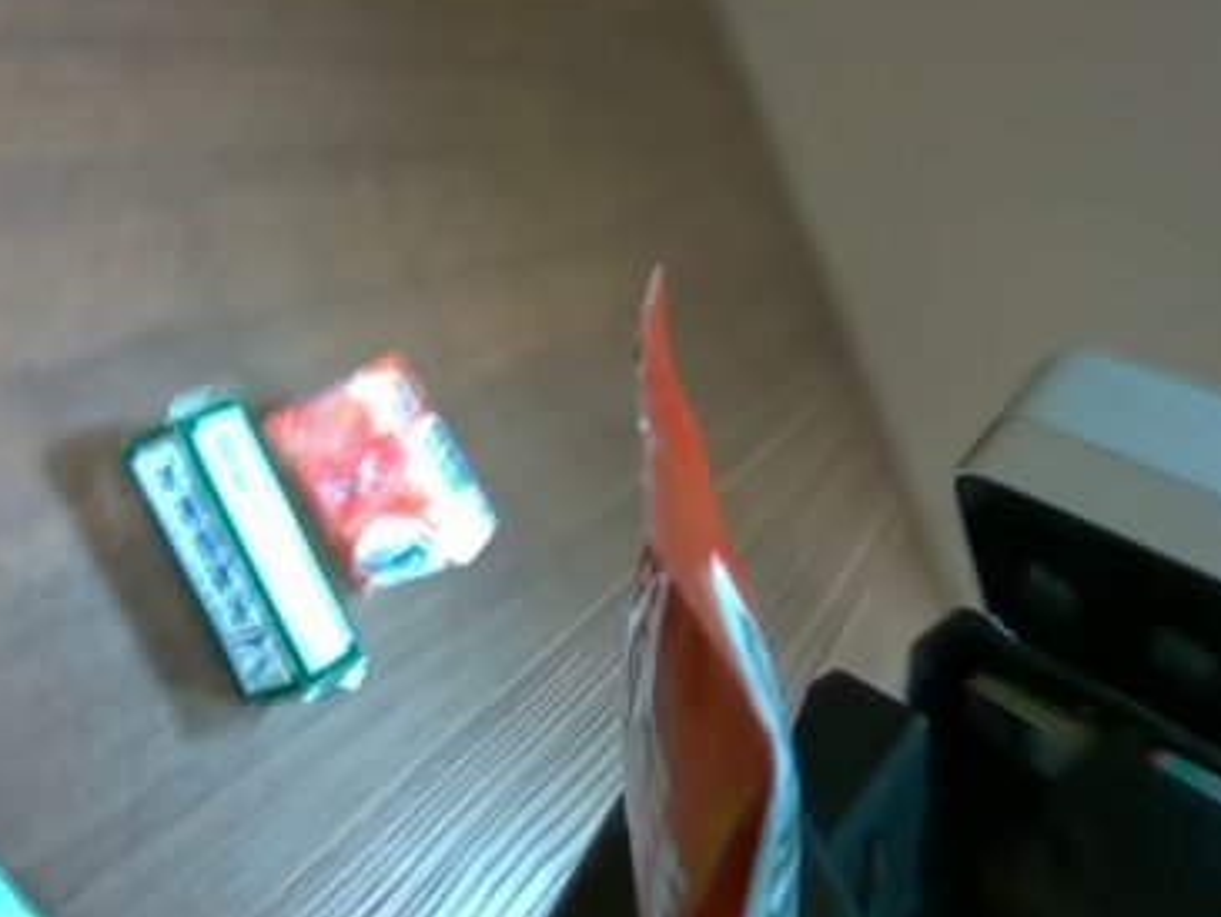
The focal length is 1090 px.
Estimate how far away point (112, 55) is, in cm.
37.0
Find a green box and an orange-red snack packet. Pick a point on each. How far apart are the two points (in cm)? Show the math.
Green box: at (199, 463), depth: about 32.3 cm
Orange-red snack packet: at (714, 801), depth: about 7.1 cm
Gap across the image: about 15.4 cm
Depth gap = 32.3 - 7.1 = 25.2 cm
Distance = sqrt(gap across the image^2 + depth gap^2) = sqrt(15.4^2 + 25.2^2) = 29.5 cm
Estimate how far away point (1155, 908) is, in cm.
15.2
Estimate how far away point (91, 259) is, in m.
0.344
